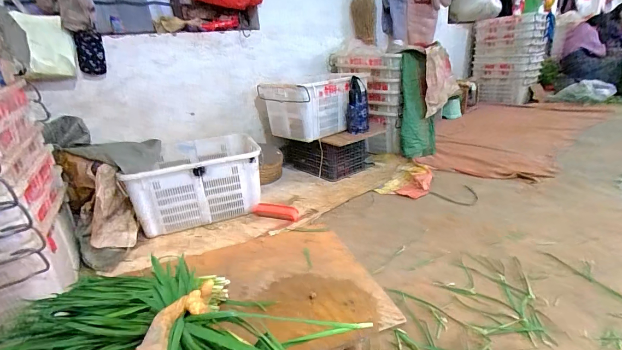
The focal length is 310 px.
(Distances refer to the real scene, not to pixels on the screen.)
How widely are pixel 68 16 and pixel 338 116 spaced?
57.47 inches

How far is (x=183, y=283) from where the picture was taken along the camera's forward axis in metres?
0.476

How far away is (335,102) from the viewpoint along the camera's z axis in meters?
1.976

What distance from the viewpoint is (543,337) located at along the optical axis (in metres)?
0.890

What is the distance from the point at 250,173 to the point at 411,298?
957 mm

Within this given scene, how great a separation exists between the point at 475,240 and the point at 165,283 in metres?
1.278

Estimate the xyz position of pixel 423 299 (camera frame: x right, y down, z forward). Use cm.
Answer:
(37.7, 42.0, 105.7)

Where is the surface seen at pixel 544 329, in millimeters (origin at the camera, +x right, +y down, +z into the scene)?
(681, 450, 916)

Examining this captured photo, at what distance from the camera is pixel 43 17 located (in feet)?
4.541

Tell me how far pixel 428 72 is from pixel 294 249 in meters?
1.800

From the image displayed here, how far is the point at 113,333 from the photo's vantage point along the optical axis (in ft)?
1.838

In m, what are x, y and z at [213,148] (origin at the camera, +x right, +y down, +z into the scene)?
(-0.584, -0.159, 1.885)

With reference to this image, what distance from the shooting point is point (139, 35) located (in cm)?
167.3

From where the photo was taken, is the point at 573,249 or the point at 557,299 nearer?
the point at 557,299

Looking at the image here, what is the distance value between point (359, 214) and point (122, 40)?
61.04 inches

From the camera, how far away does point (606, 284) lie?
1070 millimetres

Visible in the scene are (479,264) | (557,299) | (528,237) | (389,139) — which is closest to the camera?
(557,299)

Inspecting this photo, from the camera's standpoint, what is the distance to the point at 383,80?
7.436 ft

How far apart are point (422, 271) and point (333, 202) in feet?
2.236

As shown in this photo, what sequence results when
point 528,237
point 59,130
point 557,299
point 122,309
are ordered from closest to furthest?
point 122,309 < point 557,299 < point 528,237 < point 59,130

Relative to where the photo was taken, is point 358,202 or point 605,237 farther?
point 358,202

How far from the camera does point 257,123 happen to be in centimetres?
223.5

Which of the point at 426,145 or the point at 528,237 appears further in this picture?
the point at 426,145
